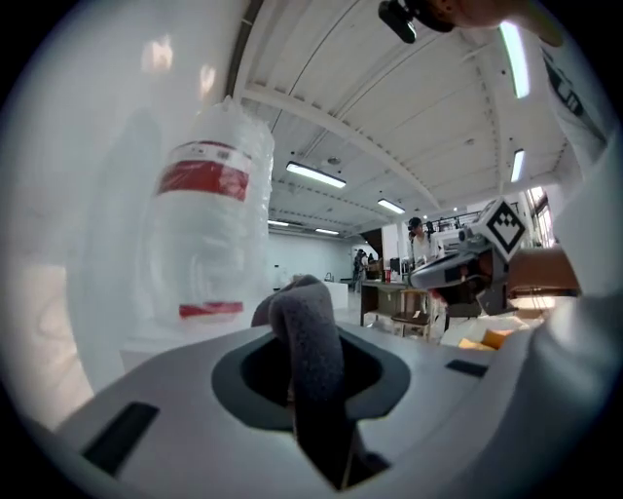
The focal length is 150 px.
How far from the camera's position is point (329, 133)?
5.719ft

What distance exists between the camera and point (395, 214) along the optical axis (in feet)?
15.360

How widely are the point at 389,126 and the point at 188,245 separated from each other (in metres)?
2.490

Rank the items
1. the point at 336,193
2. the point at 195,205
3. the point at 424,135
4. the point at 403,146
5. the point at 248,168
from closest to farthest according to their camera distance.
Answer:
the point at 195,205 → the point at 248,168 → the point at 424,135 → the point at 403,146 → the point at 336,193

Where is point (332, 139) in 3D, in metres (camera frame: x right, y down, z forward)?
(0.334, -1.641, 1.868)

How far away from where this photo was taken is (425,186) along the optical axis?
9.123 feet

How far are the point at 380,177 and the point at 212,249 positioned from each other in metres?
3.390

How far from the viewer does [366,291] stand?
2.159 m

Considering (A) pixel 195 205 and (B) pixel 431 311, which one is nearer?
(A) pixel 195 205

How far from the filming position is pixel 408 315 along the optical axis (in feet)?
4.406

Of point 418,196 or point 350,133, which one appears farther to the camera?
point 418,196

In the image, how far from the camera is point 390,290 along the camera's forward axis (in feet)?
6.269

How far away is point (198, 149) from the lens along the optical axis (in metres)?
0.188

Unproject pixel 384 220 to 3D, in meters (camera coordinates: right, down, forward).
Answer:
(2.716, -1.074, 4.989)

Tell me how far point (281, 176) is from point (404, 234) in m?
4.369

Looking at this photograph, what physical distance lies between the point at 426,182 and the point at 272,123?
333.8 centimetres

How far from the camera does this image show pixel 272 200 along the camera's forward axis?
3.771m
